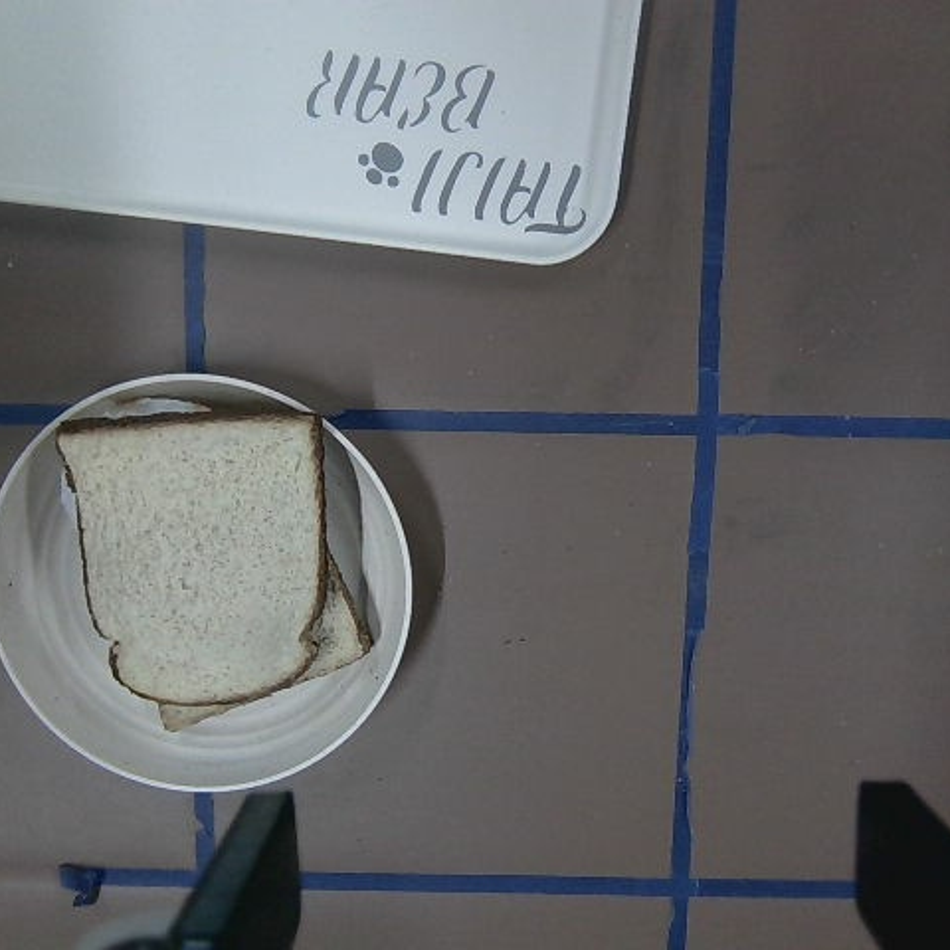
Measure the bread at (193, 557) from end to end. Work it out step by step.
Actual size ~ 13.6 cm
Edge pixels: (189, 415), (199, 704)
Apparent size = sqrt((199 - 189)**2 + (704 - 415)**2) = 289 px
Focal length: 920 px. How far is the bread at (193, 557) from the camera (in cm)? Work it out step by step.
Depth = focal length * actual size / apparent size = 920 * 13.6 / 289 = 43.3 cm
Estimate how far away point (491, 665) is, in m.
0.460
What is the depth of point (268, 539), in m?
0.413
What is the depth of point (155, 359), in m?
0.440
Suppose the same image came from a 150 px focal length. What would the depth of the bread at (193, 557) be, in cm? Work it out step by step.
Depth = focal length * actual size / apparent size = 150 * 13.6 / 289 = 7.1 cm
